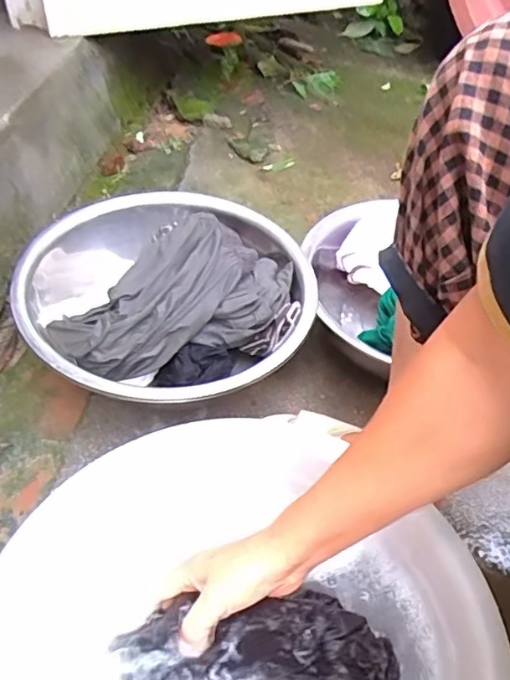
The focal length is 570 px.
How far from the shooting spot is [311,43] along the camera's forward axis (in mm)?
1651

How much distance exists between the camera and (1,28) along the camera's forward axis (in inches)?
42.37

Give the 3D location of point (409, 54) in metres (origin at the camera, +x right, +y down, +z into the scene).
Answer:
(0.428, -0.787, 1.614)

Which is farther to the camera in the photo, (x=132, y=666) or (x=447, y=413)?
(x=132, y=666)

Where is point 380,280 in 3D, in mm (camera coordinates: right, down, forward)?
(193, -89, 873)

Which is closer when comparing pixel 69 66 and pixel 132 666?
pixel 132 666

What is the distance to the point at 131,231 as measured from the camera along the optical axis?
900mm

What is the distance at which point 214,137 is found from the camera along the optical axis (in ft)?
4.105

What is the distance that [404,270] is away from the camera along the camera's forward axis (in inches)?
19.12

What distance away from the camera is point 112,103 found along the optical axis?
1.220 metres

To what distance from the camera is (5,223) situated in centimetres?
85.9

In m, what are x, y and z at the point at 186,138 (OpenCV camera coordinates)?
(-0.148, -0.438, 1.293)

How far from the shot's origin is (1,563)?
456mm

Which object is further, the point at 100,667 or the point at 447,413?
the point at 100,667

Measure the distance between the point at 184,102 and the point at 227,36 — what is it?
36.9 centimetres

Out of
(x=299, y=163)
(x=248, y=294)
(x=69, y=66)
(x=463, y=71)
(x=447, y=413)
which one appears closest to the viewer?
(x=447, y=413)

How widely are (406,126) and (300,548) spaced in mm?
1209

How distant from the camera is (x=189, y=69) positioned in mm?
1489

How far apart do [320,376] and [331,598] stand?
360 mm

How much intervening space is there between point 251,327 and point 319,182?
54.1 cm

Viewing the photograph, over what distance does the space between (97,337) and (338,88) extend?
107.1 centimetres

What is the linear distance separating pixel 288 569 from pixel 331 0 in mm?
1246

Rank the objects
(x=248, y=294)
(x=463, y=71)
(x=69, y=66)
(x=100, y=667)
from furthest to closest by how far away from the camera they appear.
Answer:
1. (x=69, y=66)
2. (x=248, y=294)
3. (x=100, y=667)
4. (x=463, y=71)
